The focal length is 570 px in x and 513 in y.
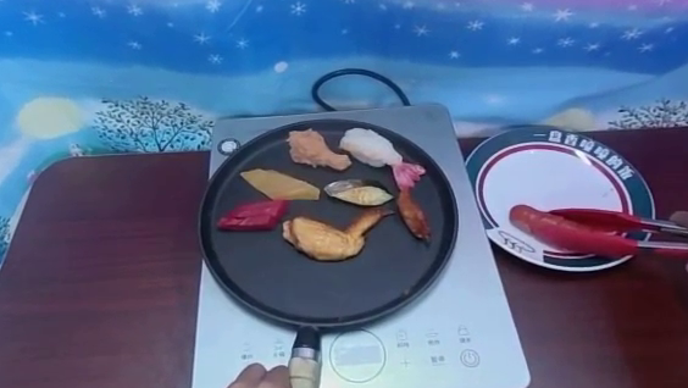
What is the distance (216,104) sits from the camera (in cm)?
64.9

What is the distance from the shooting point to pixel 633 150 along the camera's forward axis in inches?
36.13

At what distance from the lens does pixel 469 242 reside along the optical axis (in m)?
0.563

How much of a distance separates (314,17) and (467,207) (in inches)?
10.50

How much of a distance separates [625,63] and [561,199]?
0.177 m

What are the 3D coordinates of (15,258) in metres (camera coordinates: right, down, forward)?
(-0.350, 0.076, 0.615)

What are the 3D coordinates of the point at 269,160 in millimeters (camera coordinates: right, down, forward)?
(-80, -41, 616)

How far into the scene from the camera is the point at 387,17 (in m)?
0.566

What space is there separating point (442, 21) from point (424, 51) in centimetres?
5.8

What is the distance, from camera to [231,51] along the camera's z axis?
0.563 meters

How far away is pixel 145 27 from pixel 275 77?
154 millimetres

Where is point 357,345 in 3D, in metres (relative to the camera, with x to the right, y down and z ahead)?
(0.011, 0.141, 0.514)

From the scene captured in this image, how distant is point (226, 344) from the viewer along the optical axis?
0.513m

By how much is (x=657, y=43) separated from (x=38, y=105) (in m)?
0.666

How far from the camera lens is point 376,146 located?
0.590m

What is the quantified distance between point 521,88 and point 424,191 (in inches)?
7.58

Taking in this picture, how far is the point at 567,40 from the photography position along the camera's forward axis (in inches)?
22.04

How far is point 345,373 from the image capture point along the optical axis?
50.2 cm
